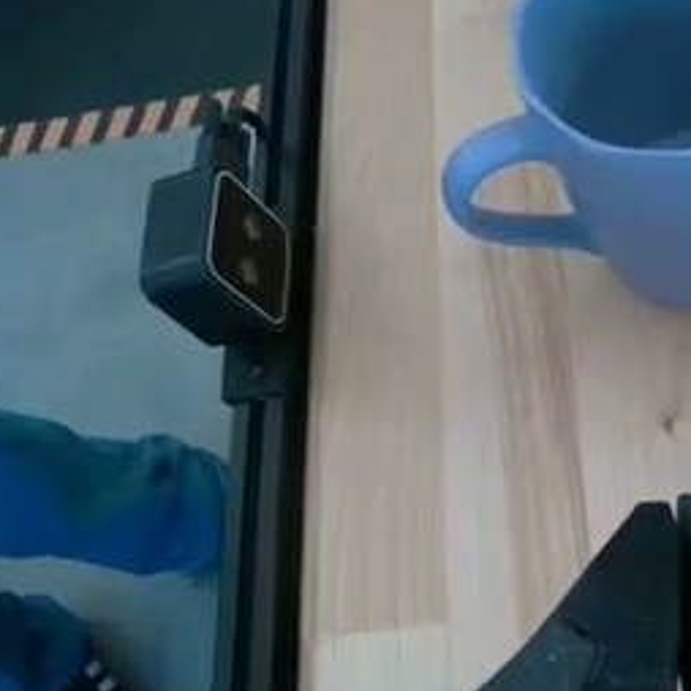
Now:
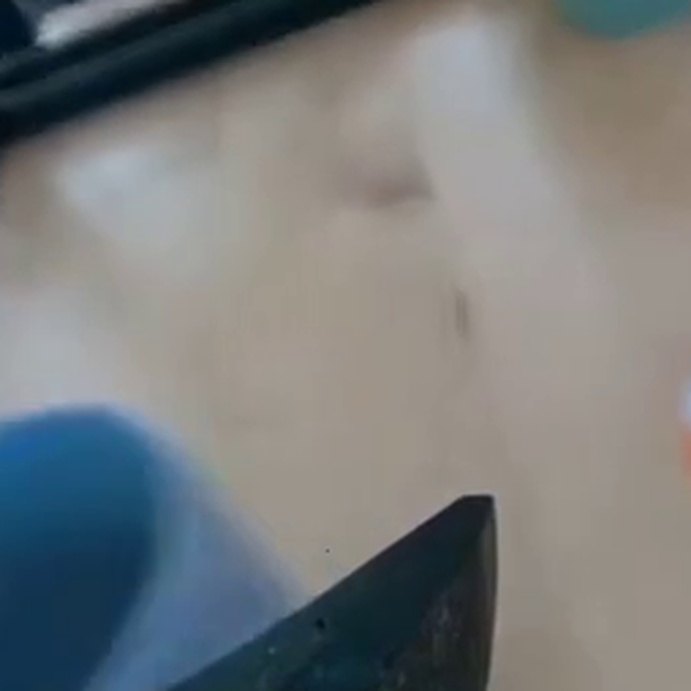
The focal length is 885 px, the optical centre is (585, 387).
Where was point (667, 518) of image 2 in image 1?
out of view
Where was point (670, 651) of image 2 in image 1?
out of view
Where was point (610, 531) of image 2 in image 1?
out of view
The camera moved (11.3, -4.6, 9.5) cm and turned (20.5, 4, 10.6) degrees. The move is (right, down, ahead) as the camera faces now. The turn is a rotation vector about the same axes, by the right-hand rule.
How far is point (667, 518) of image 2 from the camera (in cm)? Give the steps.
Same point in image 1: out of view, so can't triangulate
Depth by eye ≈ 23.5 cm
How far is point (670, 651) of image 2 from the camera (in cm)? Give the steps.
Same point in image 1: out of view, so can't triangulate
Depth by eye ≈ 21.0 cm
